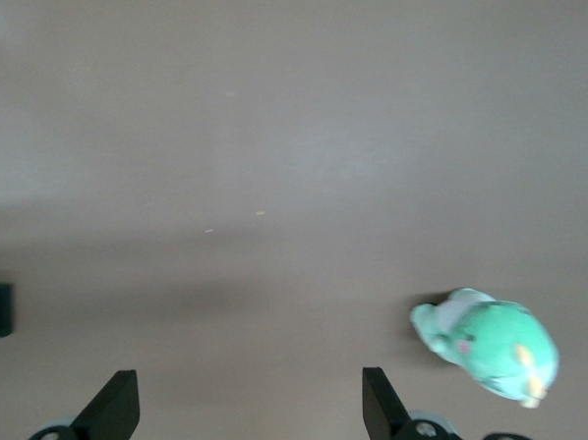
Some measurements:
Q: How much do the fingers need to go left or right to get in line with the plush toy @ (495, 339)?
A: right: 10.2 inches
Q: how far do I still have to push forward to be even with the plush toy @ (495, 339)
A: 9.7 inches
